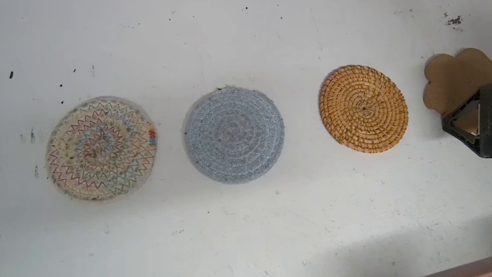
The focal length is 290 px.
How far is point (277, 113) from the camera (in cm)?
32.6
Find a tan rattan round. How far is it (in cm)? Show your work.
Position in the image: (364, 109)
Edge pixels: (320, 88), (406, 130)
Size in pixels = sqrt((406 - 320)^2 + (130 - 88)^2) = 96 px
Physical size ≈ 11.0 cm
Distance = focal length * physical size / size in pixels = 290 * 11.0 / 96 = 33.2 cm
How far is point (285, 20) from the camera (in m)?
0.376
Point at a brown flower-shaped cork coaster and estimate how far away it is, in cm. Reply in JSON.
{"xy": [450, 85], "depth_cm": 36.4}
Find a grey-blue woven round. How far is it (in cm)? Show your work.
Position in the image: (234, 134)
Edge pixels: (182, 135), (284, 135)
Size in pixels = 284 - 182 = 102 px
Physical size ≈ 10.9 cm
Distance = focal length * physical size / size in pixels = 290 * 10.9 / 102 = 31.0 cm
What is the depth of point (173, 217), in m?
0.285
